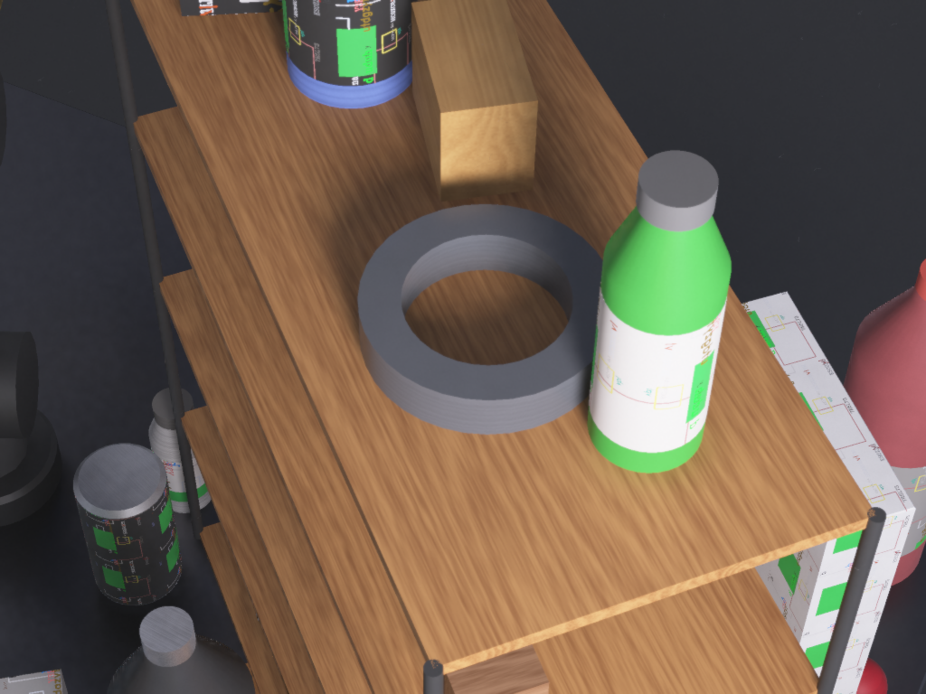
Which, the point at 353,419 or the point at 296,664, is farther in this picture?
the point at 296,664

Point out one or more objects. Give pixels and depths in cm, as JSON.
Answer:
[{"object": "bottle", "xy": [659, 318], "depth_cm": 77.7}]

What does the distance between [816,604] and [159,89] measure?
1864 millimetres

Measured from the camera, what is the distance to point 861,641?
1.321m

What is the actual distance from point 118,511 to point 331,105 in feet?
1.653

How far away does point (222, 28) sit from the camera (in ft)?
3.380

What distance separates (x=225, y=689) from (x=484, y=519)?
14.69 inches

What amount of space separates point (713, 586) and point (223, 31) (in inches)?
14.76

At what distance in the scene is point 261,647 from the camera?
146.4 cm

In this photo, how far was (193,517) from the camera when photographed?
4.954ft

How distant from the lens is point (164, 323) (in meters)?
1.334

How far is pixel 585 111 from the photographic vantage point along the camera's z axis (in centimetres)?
99.4

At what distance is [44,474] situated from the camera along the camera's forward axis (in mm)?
1533

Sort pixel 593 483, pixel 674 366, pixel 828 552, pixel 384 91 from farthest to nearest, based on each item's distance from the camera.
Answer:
pixel 828 552
pixel 384 91
pixel 593 483
pixel 674 366

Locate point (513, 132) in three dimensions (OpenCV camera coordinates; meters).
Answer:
(0.023, -0.099, 0.928)

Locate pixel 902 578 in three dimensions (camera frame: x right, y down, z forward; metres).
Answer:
(0.332, 0.175, 1.516)

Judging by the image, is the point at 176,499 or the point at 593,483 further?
the point at 176,499

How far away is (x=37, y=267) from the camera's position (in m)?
1.709
